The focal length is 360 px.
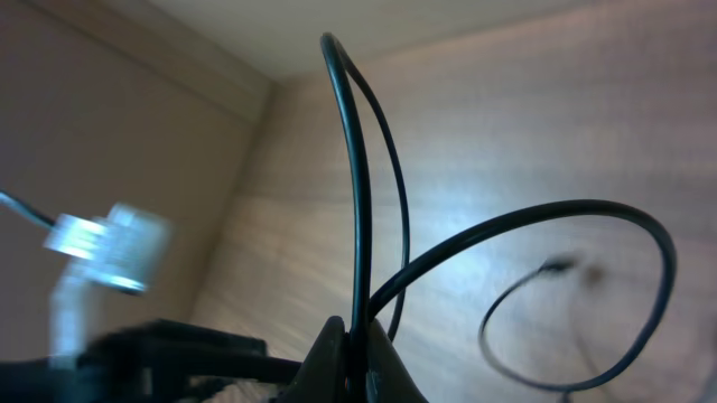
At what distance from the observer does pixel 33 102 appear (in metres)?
0.603

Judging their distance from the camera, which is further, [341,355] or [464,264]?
[464,264]

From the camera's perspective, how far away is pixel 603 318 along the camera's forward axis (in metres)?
0.287

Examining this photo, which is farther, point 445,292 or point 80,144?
point 80,144

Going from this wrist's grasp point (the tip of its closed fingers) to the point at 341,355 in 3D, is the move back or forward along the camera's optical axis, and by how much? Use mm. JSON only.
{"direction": "back", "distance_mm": 23}

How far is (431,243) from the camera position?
41.7 cm

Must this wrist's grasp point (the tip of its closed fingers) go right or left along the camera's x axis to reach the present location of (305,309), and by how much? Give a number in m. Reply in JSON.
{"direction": "left", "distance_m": 0.073}

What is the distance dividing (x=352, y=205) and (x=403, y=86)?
190mm

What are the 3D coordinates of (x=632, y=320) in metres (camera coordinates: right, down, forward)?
(0.211, 0.092, 0.274)

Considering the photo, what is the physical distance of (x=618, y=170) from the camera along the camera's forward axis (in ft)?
1.019

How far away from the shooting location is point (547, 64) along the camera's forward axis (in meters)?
0.386

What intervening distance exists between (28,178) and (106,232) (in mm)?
606

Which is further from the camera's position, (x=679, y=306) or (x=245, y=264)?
(x=245, y=264)

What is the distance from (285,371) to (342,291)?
32.7 cm

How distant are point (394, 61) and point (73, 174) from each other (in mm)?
597

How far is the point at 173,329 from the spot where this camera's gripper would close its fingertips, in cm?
18.8

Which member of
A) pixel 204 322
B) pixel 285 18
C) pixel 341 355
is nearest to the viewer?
pixel 341 355

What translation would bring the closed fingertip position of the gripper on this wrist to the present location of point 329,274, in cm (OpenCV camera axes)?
(-3.6, 7.1, 42.4)

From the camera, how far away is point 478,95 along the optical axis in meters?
0.435

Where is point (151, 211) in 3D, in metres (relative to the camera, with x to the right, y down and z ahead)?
(-0.409, 0.022, 0.728)

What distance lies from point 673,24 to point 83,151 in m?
0.843

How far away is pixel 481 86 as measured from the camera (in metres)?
0.436

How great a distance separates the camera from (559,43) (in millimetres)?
384

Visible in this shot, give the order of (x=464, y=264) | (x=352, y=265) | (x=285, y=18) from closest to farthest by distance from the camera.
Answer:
(x=464, y=264) < (x=352, y=265) < (x=285, y=18)

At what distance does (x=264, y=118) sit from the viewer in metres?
0.822

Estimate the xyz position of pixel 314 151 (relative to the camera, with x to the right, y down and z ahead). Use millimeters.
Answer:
(-72, -86, 643)

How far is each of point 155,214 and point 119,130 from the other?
6.84 inches
